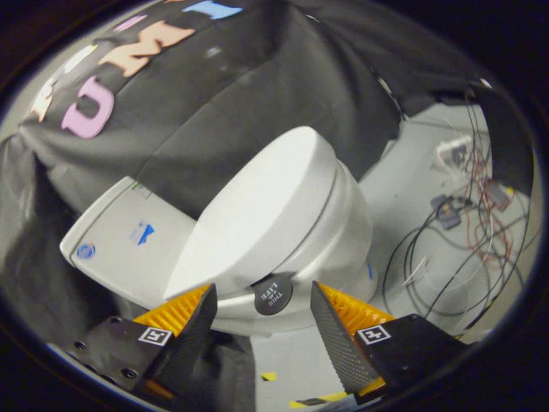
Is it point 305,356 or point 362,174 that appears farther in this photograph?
point 362,174

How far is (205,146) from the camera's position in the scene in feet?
2.107

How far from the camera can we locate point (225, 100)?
1.918ft

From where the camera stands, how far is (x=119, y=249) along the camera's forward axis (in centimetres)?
32.8

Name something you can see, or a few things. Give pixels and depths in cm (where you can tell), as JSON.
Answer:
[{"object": "toilet", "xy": [321, 242]}, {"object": "pale floor", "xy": [403, 177], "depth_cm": 63.4}, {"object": "tank", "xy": [122, 242], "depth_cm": 34.6}]

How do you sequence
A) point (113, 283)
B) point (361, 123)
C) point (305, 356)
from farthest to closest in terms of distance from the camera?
point (361, 123), point (305, 356), point (113, 283)

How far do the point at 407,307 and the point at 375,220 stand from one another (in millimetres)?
364

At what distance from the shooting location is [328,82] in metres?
0.614

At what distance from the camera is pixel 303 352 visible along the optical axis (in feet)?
1.336

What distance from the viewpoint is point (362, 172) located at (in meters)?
0.801

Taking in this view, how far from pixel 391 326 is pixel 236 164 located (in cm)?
71.1

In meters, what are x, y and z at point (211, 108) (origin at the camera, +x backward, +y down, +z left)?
(-0.587, -0.409, 0.222)

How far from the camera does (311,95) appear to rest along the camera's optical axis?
63.3 centimetres

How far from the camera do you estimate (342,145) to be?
733mm

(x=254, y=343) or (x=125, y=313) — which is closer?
(x=125, y=313)

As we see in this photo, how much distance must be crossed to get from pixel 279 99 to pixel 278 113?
68 mm

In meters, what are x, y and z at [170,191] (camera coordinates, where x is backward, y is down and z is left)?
(-0.678, -0.068, 0.410)

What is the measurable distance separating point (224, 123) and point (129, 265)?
1.961ft
